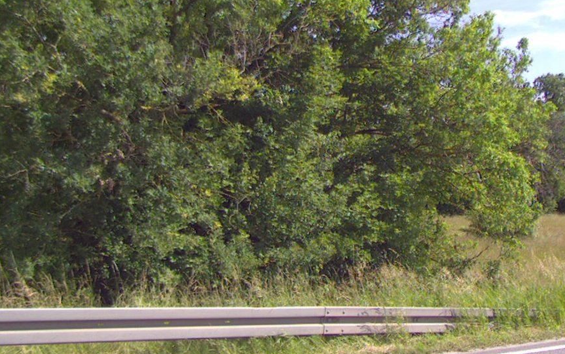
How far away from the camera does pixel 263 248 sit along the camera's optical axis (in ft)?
38.0

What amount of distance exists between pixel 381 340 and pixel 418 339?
0.44 m

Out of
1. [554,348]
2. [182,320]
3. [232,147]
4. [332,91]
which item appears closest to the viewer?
[182,320]

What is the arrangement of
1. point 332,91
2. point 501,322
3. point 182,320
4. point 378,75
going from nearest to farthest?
1. point 182,320
2. point 501,322
3. point 378,75
4. point 332,91

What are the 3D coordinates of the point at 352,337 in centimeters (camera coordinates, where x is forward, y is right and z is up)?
(735, 80, -178)

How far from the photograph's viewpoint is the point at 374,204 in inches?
554

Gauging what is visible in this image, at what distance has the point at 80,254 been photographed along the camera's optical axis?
1021cm

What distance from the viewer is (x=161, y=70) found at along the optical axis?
29.1ft

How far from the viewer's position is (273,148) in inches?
563

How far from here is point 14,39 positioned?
7.87m

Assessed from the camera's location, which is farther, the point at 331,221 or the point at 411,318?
the point at 331,221

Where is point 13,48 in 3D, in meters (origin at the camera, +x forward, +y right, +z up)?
(7.82, -3.26, 1.50)

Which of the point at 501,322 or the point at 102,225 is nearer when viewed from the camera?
the point at 501,322

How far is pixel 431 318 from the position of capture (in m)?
8.08

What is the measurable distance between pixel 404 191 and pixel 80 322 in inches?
385

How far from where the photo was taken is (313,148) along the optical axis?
13.2 metres

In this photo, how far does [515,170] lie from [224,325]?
8652 millimetres

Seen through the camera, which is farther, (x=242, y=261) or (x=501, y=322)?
(x=242, y=261)

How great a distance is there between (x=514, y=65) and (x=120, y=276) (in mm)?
9410

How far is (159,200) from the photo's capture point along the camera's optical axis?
10682mm

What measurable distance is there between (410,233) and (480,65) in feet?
12.0

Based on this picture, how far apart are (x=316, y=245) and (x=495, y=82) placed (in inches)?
255

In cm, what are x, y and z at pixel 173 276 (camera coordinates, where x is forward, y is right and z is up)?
(1037, -179, -155)
